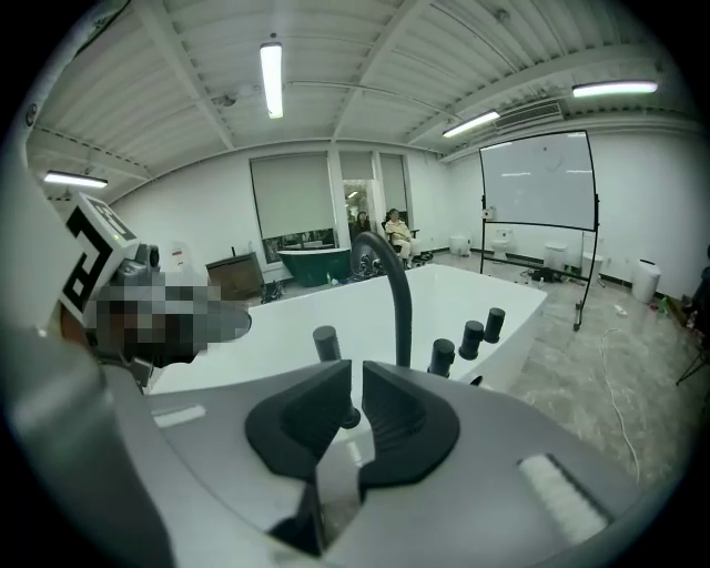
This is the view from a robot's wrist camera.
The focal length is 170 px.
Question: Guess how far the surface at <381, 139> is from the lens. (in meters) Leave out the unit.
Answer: 2.76

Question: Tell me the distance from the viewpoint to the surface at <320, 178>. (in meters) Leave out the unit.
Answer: 2.93

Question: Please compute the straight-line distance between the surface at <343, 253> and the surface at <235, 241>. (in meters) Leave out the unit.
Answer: 2.04

